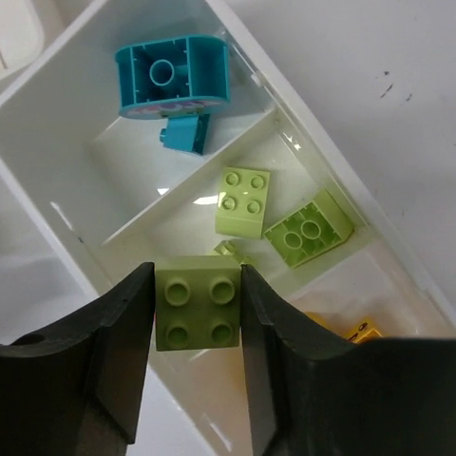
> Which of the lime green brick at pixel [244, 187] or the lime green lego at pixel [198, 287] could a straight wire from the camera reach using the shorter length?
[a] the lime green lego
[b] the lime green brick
[a] the lime green lego
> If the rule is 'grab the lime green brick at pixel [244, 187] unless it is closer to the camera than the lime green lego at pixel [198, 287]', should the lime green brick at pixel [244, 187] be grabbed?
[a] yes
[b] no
[a] yes
